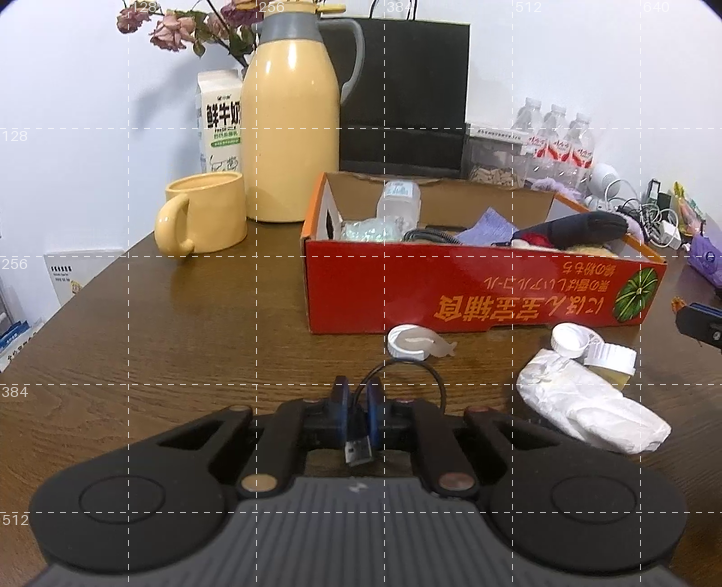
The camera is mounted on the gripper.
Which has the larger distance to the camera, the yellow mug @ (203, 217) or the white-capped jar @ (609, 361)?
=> Farther: the yellow mug
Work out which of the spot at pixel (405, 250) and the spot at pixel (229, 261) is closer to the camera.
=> the spot at pixel (405, 250)
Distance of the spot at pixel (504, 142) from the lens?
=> 45.9 cm, roughly.
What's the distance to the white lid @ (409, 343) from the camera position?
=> 21.4 cm, roughly.
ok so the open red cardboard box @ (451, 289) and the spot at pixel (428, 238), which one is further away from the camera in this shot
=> The spot at pixel (428, 238), I'd say.
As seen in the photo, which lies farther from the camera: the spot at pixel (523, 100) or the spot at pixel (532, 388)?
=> The farther one is the spot at pixel (523, 100).
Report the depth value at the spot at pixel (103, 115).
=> Estimated at 55.6 cm.
